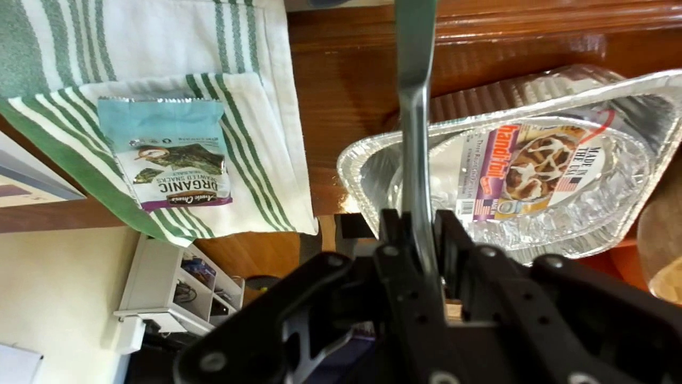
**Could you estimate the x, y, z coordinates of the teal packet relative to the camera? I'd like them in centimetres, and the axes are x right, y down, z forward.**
-13.8, -4.7, 29.7

